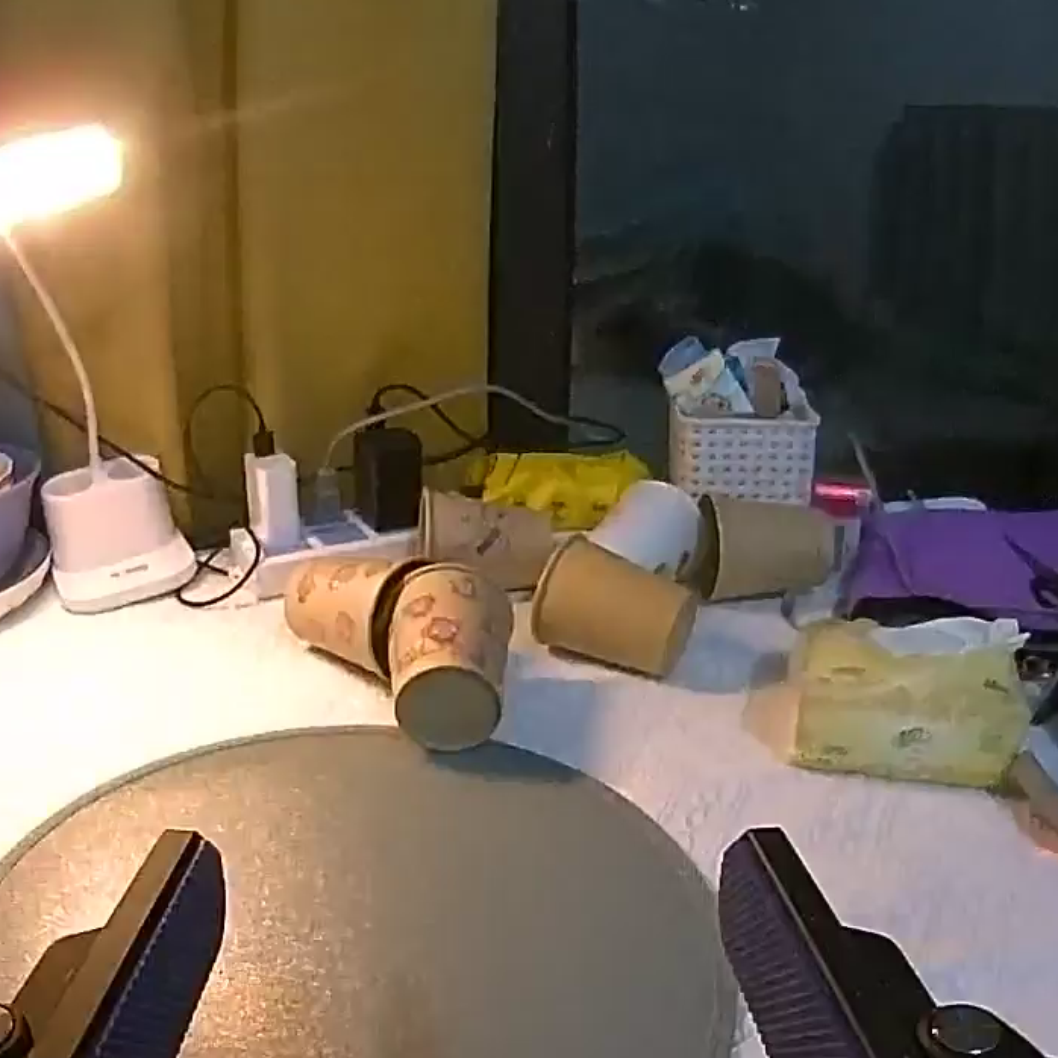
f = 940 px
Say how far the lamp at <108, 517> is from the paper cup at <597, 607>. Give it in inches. My estimate is 13.6 in.
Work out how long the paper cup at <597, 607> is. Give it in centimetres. Roughly 8.9 cm.
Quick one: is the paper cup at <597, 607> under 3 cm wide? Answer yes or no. no
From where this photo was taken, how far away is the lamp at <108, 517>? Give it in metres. Maybe 0.619 m.
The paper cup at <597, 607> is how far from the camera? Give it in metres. About 0.517 m from the camera.
